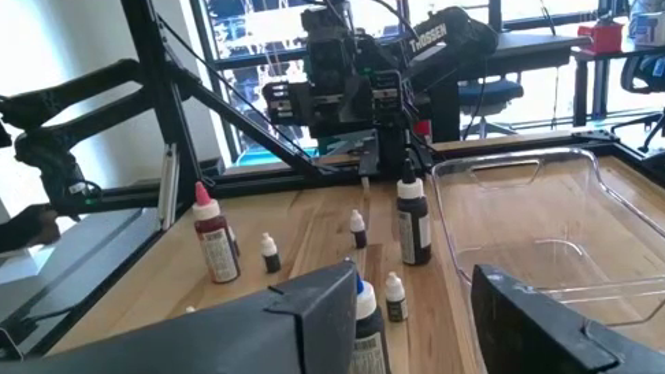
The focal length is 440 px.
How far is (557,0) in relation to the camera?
3158mm

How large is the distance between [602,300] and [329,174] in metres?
0.479

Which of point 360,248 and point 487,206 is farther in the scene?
point 487,206

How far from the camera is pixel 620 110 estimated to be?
10.497 feet

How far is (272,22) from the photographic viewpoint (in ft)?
11.592

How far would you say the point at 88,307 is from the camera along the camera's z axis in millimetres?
526

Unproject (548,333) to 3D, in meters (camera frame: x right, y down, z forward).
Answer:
(0.034, 0.023, 0.065)

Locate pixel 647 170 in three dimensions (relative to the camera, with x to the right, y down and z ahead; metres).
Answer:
(0.455, -0.025, 0.598)

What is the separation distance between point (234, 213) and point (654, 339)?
1.925ft

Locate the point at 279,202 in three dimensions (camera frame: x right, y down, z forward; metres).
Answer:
(-0.085, 0.025, 0.748)

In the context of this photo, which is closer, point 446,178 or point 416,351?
point 416,351

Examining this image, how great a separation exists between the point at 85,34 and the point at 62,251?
2.943 metres

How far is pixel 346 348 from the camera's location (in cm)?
8.9

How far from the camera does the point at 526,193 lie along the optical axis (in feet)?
2.042

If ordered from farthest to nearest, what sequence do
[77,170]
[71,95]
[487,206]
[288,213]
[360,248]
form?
[77,170] → [71,95] → [288,213] → [487,206] → [360,248]

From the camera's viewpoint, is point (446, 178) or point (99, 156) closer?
point (446, 178)

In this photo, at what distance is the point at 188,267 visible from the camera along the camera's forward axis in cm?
58.3

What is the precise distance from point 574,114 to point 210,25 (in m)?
2.750

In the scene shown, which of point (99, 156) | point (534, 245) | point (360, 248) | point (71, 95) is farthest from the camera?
point (99, 156)

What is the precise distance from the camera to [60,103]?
2.468 ft

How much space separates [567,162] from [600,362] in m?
0.738

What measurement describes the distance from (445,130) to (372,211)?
48.5cm

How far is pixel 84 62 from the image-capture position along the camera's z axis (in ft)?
10.474
